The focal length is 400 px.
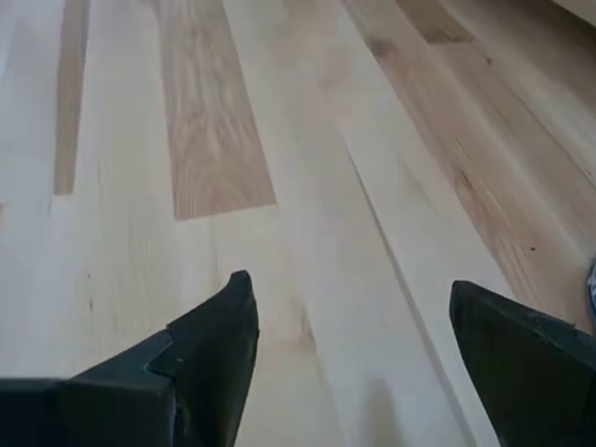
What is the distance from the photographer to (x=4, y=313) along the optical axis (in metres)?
0.155

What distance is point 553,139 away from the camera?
22.0cm

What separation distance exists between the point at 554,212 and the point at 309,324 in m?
0.134

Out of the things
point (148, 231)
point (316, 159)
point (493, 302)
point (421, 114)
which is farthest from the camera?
point (421, 114)

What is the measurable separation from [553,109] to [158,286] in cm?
24.3

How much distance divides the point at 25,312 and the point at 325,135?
0.154 meters

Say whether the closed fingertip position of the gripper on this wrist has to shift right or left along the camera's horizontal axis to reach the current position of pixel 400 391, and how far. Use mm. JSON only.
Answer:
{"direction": "right", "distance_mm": 19}

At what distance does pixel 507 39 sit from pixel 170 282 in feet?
0.929

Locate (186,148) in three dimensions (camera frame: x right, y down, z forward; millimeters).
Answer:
(-56, -38, 208)

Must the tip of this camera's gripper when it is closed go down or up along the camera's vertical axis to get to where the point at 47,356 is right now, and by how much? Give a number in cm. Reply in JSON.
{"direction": "down", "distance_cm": 2.8}

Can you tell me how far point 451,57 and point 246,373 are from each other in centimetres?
25.4

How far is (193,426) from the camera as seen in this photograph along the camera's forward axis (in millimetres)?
67

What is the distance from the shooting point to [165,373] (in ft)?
0.196

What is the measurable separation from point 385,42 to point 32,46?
0.736ft

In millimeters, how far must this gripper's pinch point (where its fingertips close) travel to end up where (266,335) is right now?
57

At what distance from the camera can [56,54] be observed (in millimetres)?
252

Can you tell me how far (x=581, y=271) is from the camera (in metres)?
0.170

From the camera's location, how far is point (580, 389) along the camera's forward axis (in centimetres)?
5.8

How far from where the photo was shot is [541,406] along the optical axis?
6.7cm

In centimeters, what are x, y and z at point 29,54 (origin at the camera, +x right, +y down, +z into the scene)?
(-16.2, -10.2, 25.1)

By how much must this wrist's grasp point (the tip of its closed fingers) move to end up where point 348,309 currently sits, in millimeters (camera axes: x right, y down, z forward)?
(3, 15, 50)

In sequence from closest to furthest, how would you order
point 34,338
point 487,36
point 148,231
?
1. point 34,338
2. point 148,231
3. point 487,36

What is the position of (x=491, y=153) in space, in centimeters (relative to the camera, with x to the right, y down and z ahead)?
(10.5, -3.8, 21.2)

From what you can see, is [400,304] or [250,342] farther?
[400,304]

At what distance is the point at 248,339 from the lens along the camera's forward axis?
0.097 metres

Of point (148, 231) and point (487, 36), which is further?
point (487, 36)
